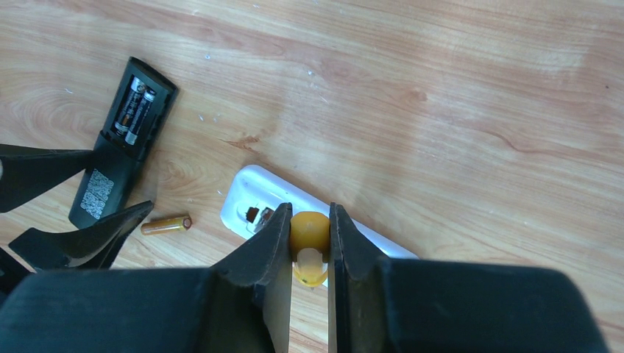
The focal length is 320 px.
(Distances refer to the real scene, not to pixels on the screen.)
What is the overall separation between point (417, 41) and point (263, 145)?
0.362 ft

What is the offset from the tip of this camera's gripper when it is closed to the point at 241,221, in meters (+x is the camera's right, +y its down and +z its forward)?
(-0.037, 0.012, 0.055)

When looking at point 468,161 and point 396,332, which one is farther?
point 468,161

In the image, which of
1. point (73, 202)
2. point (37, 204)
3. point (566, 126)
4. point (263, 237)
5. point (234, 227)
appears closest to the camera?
point (263, 237)

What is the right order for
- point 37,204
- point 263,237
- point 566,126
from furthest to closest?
point 37,204 → point 566,126 → point 263,237

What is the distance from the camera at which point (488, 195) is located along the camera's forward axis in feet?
0.587

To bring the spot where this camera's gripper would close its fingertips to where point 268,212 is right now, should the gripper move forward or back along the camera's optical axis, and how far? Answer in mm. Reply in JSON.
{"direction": "forward", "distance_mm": 48}

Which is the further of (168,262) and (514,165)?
(168,262)

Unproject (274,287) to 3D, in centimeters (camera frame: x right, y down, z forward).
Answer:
(-0.7, 2.4, 6.8)

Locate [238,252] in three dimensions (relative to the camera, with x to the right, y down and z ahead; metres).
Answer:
(-0.020, 0.022, 0.090)

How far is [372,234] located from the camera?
194mm

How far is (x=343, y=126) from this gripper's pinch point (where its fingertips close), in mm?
68

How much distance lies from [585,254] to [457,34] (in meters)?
0.140

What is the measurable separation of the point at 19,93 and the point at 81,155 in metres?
0.090

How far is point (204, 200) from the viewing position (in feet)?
0.768

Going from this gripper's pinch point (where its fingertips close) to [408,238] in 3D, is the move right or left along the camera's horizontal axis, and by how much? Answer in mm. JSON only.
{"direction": "right", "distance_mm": 69}

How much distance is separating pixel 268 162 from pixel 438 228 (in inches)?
4.53

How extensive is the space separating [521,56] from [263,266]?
0.535 feet

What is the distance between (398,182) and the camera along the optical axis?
0.191 m

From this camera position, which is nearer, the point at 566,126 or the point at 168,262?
the point at 566,126

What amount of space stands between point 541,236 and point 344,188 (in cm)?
11.5

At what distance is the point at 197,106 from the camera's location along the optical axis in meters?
0.214

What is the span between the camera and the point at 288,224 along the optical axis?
11.7 cm

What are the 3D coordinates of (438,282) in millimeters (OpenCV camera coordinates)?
(14, 11, 33)

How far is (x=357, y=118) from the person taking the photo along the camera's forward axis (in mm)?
187

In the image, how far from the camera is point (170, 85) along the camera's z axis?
0.211m

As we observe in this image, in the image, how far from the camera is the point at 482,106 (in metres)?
0.167
